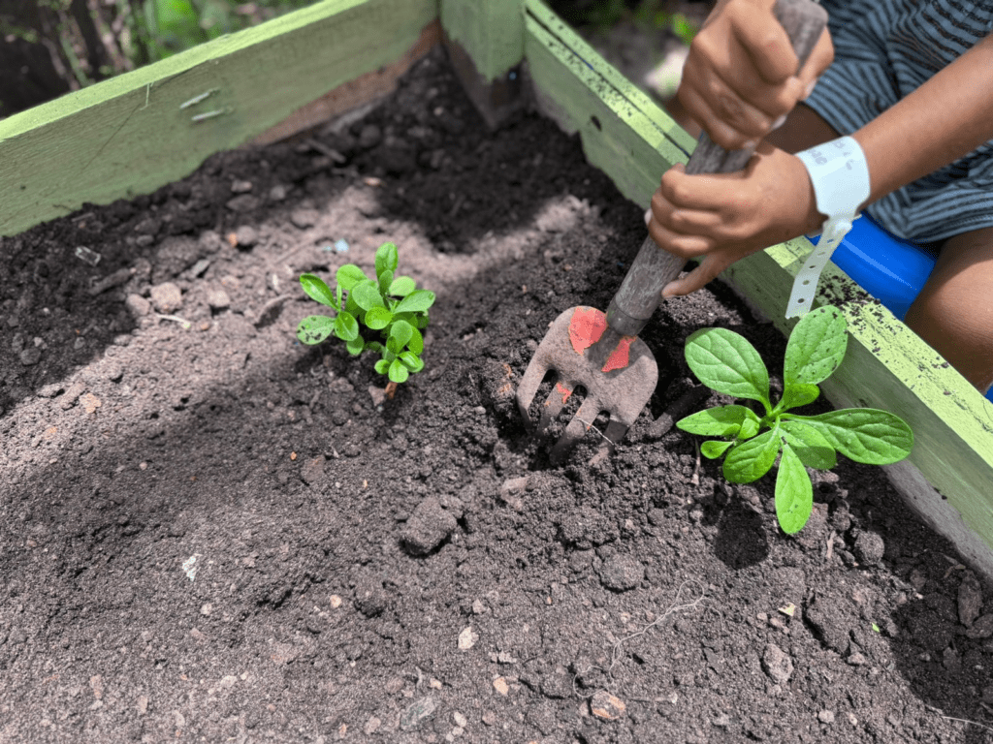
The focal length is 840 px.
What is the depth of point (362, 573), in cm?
47.3
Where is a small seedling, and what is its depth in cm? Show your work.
Pixel: (784, 426)
Endpoints: (687, 349), (882, 464)
Apparent size = √((882 − 687)² + (464 − 349)²) = 226 px
Physical size ≈ 11.9 cm
Depth = focal length × physical size / apparent size = 840 × 11.9 / 226 = 44.2 cm
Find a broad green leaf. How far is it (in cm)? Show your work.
Pixel: (865, 435)
Endpoints: (790, 417), (912, 446)
Apparent size = √((912 − 790)² + (446 − 417)²) = 125 px
Physical size ≈ 6.4 cm
Depth = focal length × physical size / apparent size = 840 × 6.4 / 125 = 43.0 cm
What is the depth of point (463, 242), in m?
0.601
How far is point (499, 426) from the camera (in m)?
0.505
